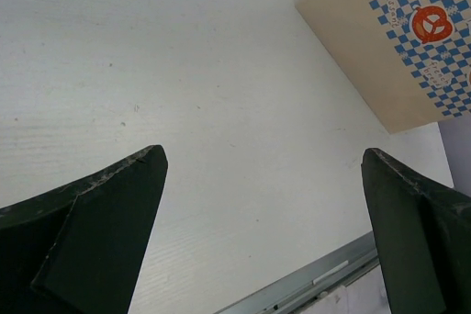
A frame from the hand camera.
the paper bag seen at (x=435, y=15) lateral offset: 198 millimeters right
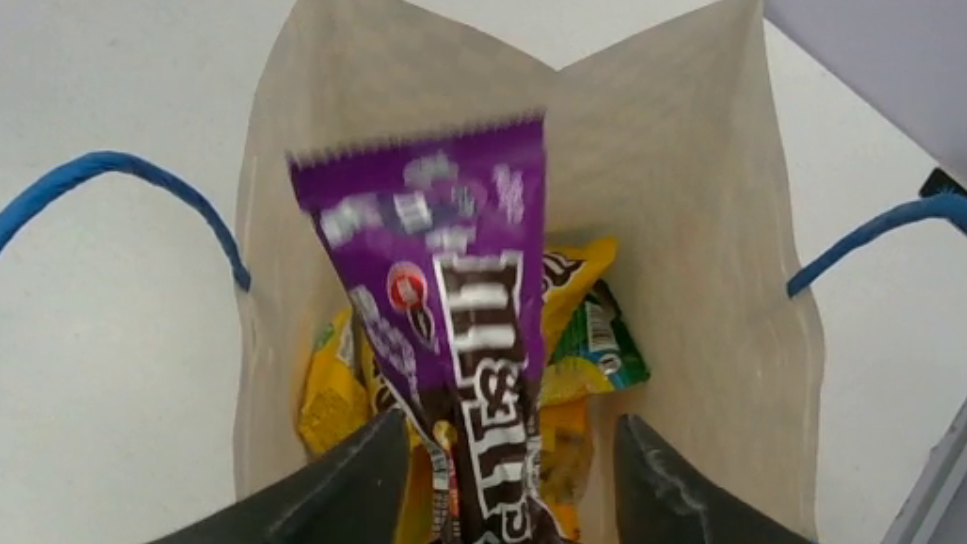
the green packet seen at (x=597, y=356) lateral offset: 36 millimeters right
